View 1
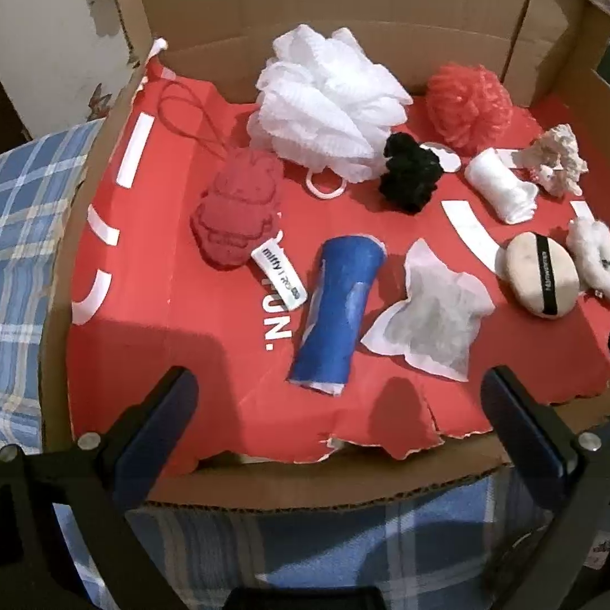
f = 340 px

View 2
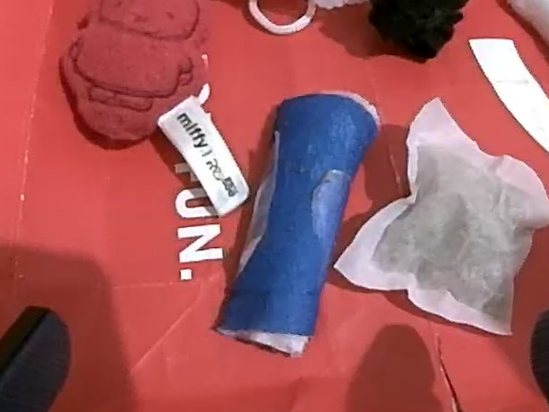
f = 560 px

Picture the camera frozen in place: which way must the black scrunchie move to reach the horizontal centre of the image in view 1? left
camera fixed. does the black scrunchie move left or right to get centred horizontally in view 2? left
